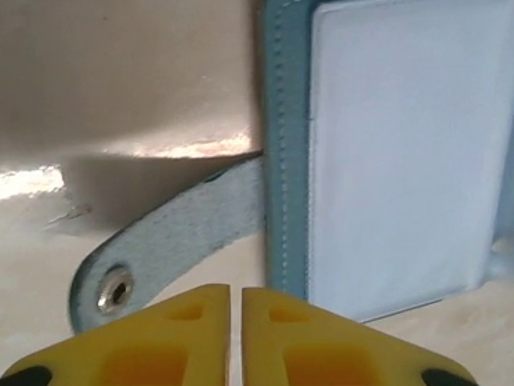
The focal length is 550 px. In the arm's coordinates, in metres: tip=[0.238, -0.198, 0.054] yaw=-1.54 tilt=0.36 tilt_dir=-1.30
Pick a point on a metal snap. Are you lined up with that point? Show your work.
Metal snap: pixel (115, 291)
Going straight down, the gripper lands at: (183, 208)
Offset right in the picture ≈ -0.018 m
Offset up in the picture ≈ -0.016 m
Picture right, in the arm's axes = (cos(yaw), sin(yaw)) = (cos(-1.54), sin(-1.54)) = (0.031, -1.000)
Picture up, in the arm's axes = (-sin(yaw), cos(yaw)) = (1.000, 0.031)
Move = offset right × picture right + offset up × picture up = -0.018 × (0.031, -1.000) + (-0.016) × (1.000, 0.031) = (-0.017, 0.018) m
Target = tip + move = (0.238, -0.198) + (-0.017, 0.018) = (0.221, -0.180) m
Distance to move = √((-0.017)² + 0.018²) = 0.025 m
Lined up (within 0.02 m)? 0.025 ≥ 0.02, so no
